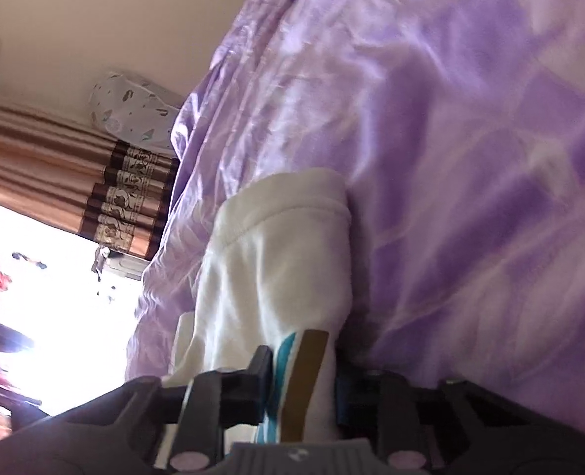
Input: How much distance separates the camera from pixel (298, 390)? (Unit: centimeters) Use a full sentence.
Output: Measured from the camera, pixel (298, 390) is 9.4 cm away.
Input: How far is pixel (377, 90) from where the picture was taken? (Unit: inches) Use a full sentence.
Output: Pixel (377, 90) is at a depth of 6.4 in.
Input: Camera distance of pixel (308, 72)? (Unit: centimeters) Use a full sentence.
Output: Pixel (308, 72) sits 23.4 cm from the camera.
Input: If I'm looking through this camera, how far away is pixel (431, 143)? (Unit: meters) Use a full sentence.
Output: From where the picture was taken, pixel (431, 143) is about 0.127 m away.
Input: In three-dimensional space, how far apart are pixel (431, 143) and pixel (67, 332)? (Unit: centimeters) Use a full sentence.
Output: A straight line from pixel (431, 143) to pixel (67, 332) would be 274.3 cm long.
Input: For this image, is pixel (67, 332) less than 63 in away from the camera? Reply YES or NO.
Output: NO
